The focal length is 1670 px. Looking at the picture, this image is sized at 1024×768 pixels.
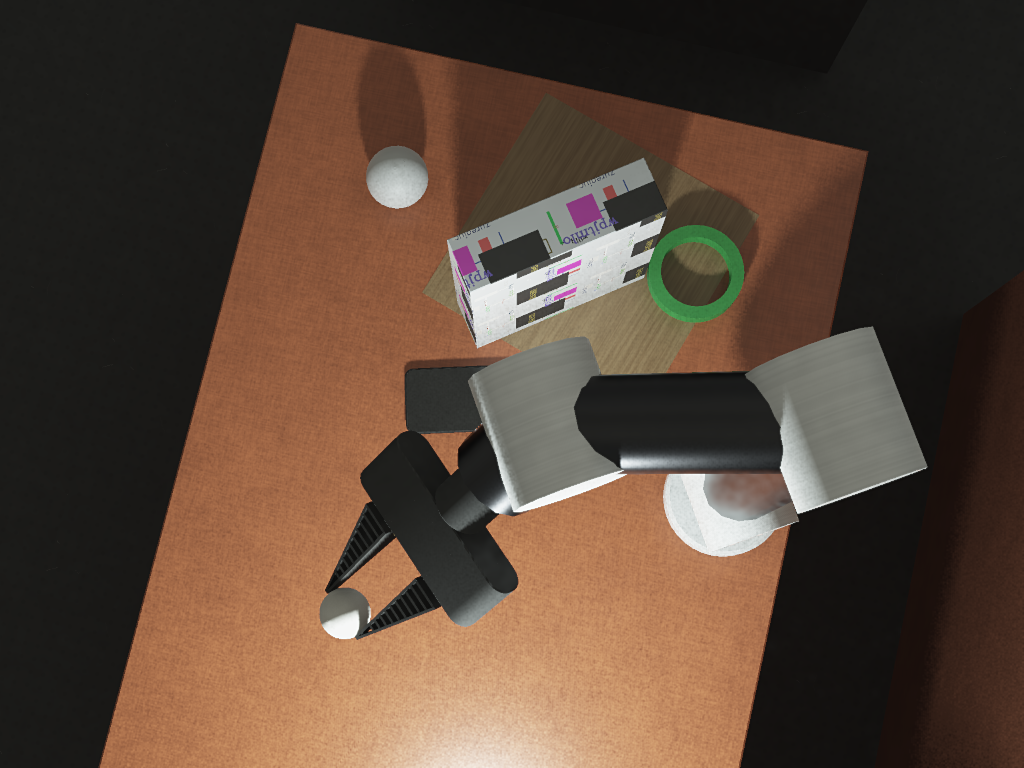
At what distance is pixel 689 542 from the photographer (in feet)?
5.669

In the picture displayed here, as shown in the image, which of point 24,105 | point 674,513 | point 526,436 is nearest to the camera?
point 526,436

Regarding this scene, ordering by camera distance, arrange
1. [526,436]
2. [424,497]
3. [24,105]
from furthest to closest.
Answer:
[24,105]
[424,497]
[526,436]

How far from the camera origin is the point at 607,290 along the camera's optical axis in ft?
5.847

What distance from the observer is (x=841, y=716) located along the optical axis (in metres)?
2.371

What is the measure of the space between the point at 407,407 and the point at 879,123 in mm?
1071

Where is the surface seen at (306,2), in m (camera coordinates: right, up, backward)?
(-0.313, 0.580, -2.534)

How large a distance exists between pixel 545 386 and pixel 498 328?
551 millimetres

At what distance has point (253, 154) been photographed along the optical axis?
2.498 m

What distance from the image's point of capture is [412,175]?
5.765ft

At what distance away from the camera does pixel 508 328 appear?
1754 millimetres

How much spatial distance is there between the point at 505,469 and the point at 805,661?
1.297m

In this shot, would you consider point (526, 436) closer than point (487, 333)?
Yes

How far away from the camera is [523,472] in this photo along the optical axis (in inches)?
46.75

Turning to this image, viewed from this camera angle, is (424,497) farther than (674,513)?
No

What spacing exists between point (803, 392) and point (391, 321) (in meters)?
0.758

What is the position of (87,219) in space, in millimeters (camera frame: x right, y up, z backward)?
(-633, 245, -2483)

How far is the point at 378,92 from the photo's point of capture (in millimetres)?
1834

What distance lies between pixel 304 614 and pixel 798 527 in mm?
918

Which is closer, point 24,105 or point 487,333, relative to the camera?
point 487,333

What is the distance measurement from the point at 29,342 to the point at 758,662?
1.254 m

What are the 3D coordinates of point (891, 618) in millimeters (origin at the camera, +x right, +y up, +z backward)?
(545, -337, -2392)

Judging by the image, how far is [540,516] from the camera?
1763 millimetres
